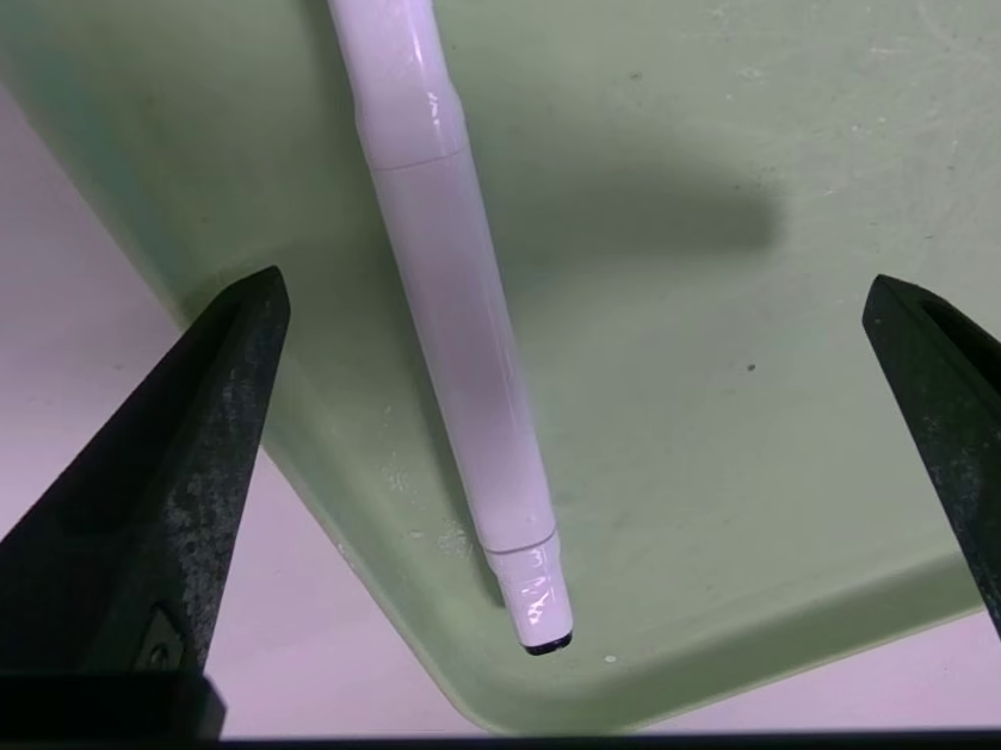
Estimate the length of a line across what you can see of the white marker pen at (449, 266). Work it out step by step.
Physical size: about 1.5 cm
Endpoints: (402, 278), (495, 255)
Size in pixels = sqrt((495 - 402)^2 + (278 - 255)^2) = 96 px
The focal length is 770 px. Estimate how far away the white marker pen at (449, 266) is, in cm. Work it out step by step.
Distance = focal length * physical size / size in pixels = 770 * 1.5 / 96 = 12.0 cm
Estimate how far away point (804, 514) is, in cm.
17.9
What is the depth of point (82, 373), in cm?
14.1
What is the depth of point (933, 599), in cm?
19.4
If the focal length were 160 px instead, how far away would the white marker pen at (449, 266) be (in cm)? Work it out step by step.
Distance = focal length * physical size / size in pixels = 160 * 1.5 / 96 = 2.5 cm
